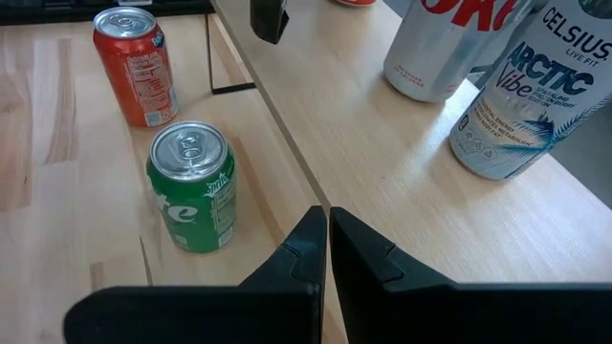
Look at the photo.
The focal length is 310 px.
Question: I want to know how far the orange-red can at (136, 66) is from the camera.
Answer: 0.304 m

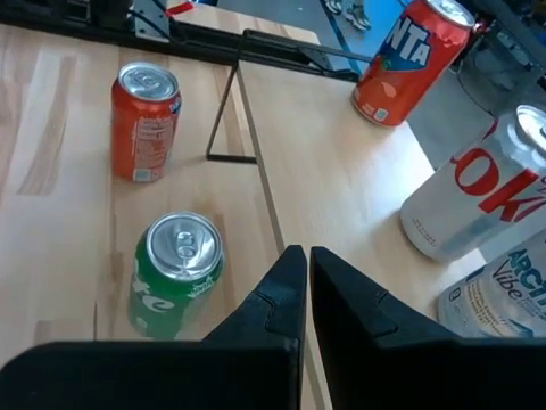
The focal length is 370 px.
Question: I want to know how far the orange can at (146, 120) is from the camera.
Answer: 0.345 m

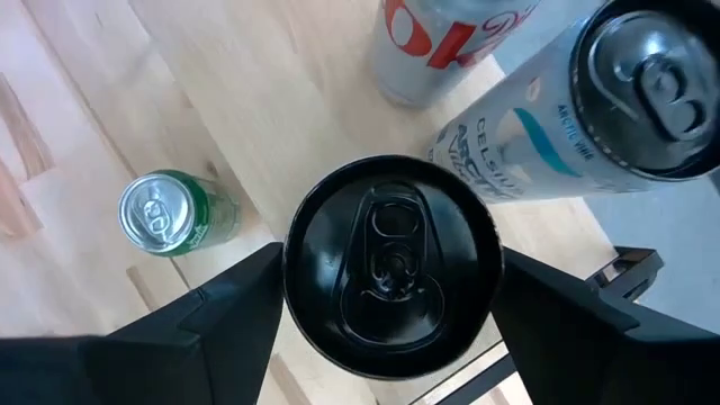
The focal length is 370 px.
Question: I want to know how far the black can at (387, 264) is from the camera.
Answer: 0.090 m

